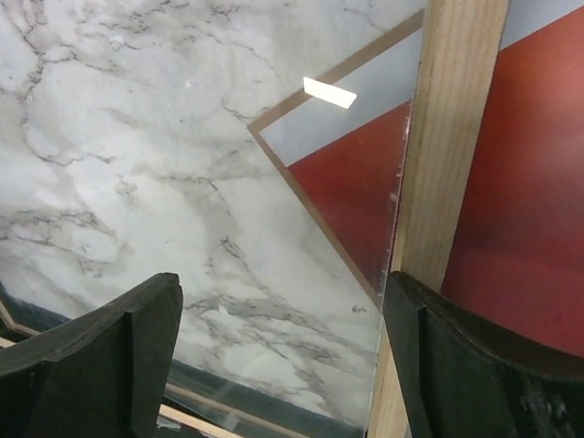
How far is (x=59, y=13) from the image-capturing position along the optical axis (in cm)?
17.3

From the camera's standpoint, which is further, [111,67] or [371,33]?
[111,67]

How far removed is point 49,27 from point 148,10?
5.2cm

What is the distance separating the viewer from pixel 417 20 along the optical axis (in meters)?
0.126

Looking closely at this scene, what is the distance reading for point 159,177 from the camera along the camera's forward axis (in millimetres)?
205

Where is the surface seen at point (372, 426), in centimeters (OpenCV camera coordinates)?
(4.3, 11.1, 22.5)

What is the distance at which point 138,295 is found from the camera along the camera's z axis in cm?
11.9

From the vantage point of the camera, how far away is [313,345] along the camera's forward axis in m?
0.236

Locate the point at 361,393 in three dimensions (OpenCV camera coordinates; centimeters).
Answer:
(4.0, 10.1, 24.5)

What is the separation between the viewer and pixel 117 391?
0.097 m

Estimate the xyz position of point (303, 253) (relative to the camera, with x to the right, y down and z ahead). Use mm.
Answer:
(5, 16, 199)

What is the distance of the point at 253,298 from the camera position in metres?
0.231

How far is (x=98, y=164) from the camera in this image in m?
0.216

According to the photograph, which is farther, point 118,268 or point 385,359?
point 118,268

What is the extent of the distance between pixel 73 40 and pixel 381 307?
0.176m

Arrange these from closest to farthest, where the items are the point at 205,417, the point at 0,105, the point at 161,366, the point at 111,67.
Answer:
the point at 161,366
the point at 111,67
the point at 0,105
the point at 205,417

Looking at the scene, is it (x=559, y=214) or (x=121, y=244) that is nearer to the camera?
(x=559, y=214)

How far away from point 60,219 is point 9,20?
0.367 ft

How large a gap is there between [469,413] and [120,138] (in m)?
0.181

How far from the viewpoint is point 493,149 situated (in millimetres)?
135

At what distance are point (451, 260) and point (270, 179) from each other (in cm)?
7.9

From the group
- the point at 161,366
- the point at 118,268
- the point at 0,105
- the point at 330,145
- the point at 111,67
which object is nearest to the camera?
the point at 161,366
